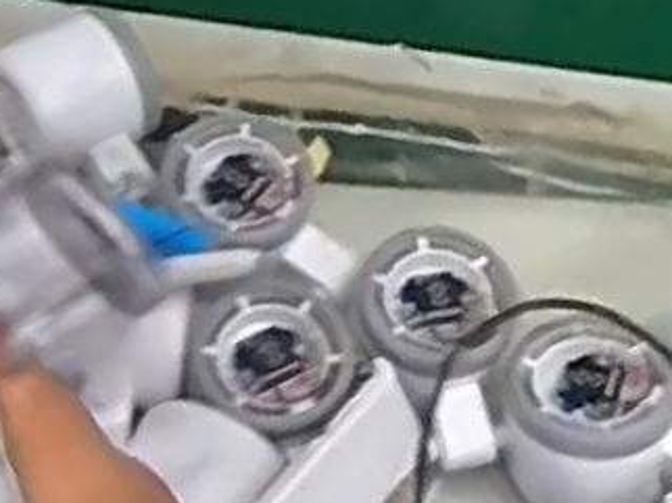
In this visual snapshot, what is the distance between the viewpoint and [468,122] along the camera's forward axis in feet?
1.95

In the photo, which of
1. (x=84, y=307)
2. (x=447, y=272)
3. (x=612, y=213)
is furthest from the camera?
(x=612, y=213)

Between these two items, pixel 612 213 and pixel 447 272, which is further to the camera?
pixel 612 213

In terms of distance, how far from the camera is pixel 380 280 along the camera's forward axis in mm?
499

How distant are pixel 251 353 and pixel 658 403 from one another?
0.456 ft

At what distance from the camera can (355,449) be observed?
0.46 metres

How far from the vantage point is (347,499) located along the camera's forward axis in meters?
0.46

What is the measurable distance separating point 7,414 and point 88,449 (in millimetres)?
22

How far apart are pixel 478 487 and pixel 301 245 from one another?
0.11 metres

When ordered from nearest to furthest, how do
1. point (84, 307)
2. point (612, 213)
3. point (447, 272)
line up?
point (84, 307), point (447, 272), point (612, 213)

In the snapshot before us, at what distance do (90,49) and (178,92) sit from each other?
0.212 ft

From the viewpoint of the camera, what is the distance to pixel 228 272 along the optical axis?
0.47 metres

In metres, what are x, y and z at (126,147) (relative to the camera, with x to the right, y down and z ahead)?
(-0.085, -0.042, 0.545)

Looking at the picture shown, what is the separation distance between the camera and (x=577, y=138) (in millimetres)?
601

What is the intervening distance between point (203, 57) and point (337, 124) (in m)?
0.07

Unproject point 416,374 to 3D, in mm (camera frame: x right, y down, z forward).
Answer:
(28, 43, 482)

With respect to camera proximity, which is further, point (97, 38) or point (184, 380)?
point (97, 38)

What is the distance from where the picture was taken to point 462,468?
494 mm

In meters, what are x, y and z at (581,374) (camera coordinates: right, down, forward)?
(0.086, 0.043, 0.491)

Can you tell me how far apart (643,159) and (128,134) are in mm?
221

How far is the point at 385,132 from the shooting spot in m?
0.59

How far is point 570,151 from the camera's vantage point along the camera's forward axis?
0.60 m
